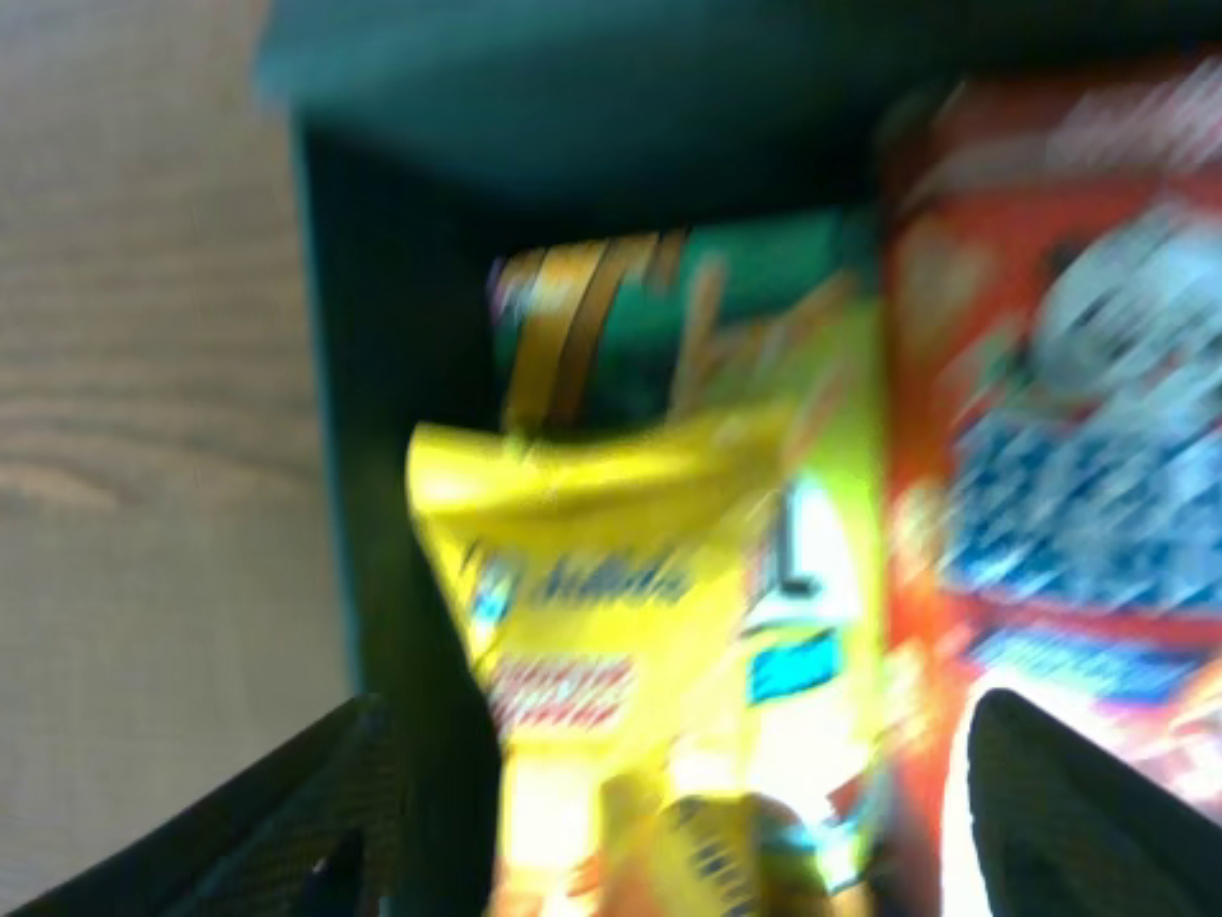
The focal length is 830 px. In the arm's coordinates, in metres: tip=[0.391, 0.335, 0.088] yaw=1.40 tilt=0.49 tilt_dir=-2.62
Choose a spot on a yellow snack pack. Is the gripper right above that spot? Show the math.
Yellow snack pack: pixel (591, 543)
Spot straight below the gripper: (770, 639)
Offset right in the image ≈ -0.022 m
Offset up in the image ≈ 0.018 m
Image right, in the arm's axes = (cos(yaw), sin(yaw)) = (cos(1.40), sin(1.40)) = (0.170, 0.985)
Image up, in the arm's axes = (-sin(yaw), cos(yaw)) = (-0.985, 0.170)
Move = offset right × image right + offset up × image up = -0.022 × (0.170, 0.985) + 0.018 × (-0.985, 0.170) = (-0.021, -0.019) m
Goal = tip + move = (0.391, 0.335) + (-0.021, -0.019) = (0.370, 0.316) m
Length of the move = √((-0.021)² + (-0.019)²) = 0.028 m
Lined up (within 0.02 m)? 0.028 ≥ 0.02, so no
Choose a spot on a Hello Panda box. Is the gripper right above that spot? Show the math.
Hello Panda box: pixel (1157, 238)
Spot straight below the gripper: (770, 639)
Offset right in the image ≈ 0.057 m
Offset up in the image ≈ 0.065 m
Image right, in the arm's axes = (cos(yaw), sin(yaw)) = (cos(1.40), sin(1.40)) = (0.170, 0.985)
Image up, in the arm's axes = (-sin(yaw), cos(yaw)) = (-0.985, 0.170)
Move = offset right × image right + offset up × image up = 0.057 × (0.170, 0.985) + 0.065 × (-0.985, 0.170) = (-0.054, 0.067) m
Goal = tip + move = (0.391, 0.335) + (-0.054, 0.067) = (0.337, 0.402) m
Length of the move = √((-0.054)² + 0.067²) = 0.086 m
Lined up (within 0.02 m)? 0.086 ≥ 0.02, so no
